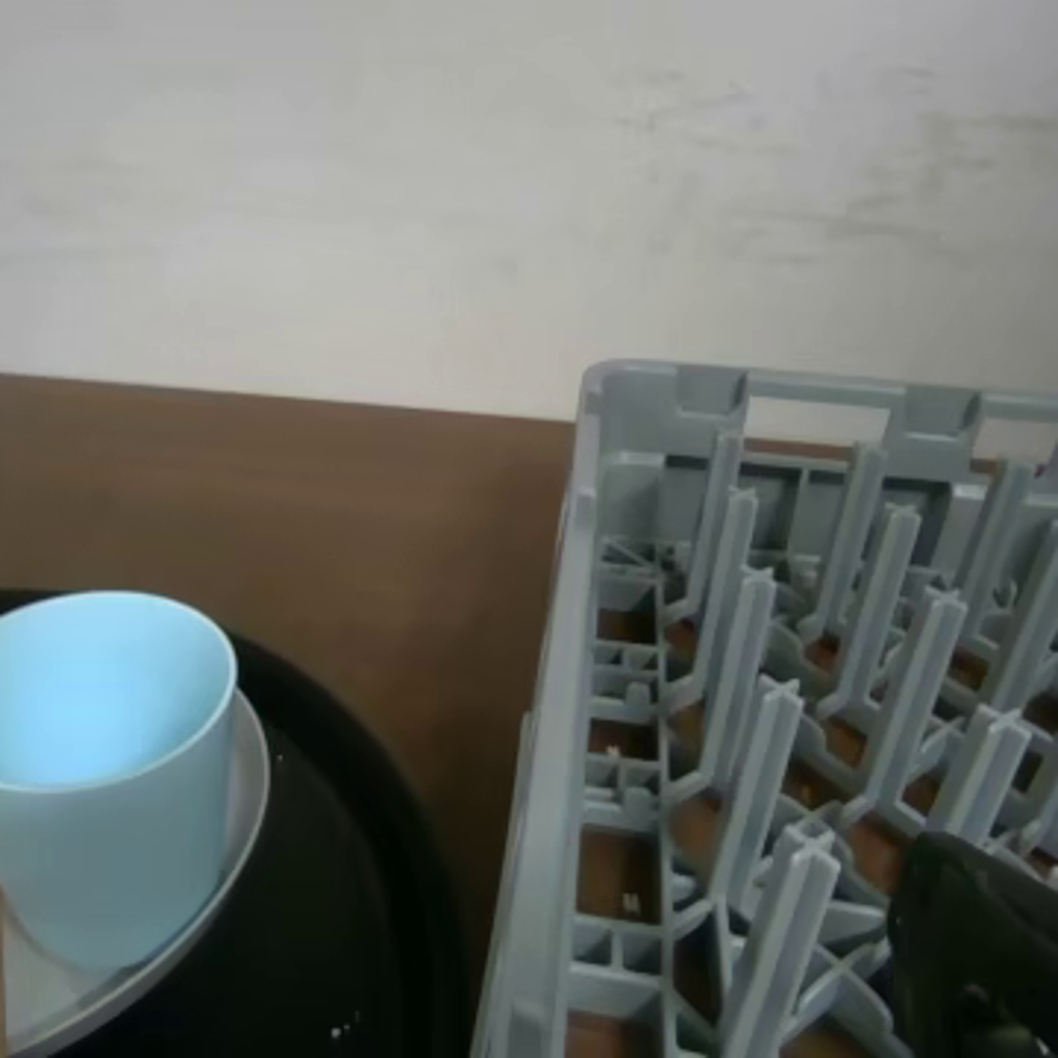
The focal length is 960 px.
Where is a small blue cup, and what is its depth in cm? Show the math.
Location: (80, 700)
Endpoints: (64, 960), (88, 594)
Apparent span = √((88 - 64)² + (960 - 594)²) = 367 px
True span ≈ 9.8 cm
Depth = focal length × true span / apparent span = 960 × 9.8 / 367 = 25.6 cm
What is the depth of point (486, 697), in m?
0.382
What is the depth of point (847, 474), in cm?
41.8
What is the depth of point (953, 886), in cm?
8.5
